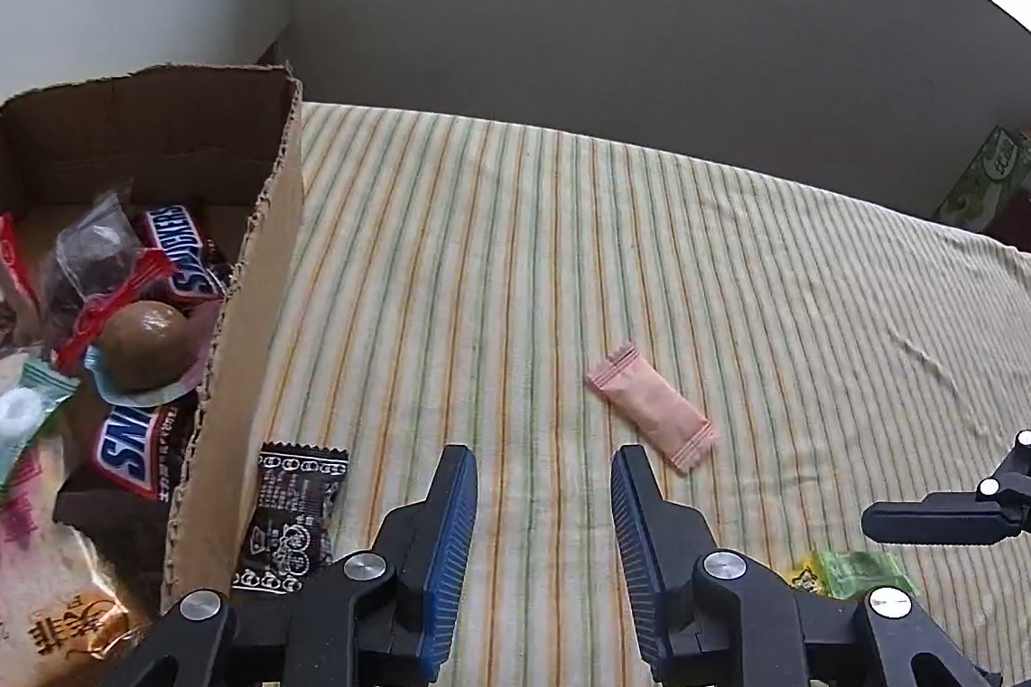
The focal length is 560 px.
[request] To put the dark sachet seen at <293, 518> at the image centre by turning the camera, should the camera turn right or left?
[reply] Left
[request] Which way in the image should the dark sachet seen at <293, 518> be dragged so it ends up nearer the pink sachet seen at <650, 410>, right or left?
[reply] Right
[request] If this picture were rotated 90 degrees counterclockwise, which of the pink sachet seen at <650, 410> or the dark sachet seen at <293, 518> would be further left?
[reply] The pink sachet
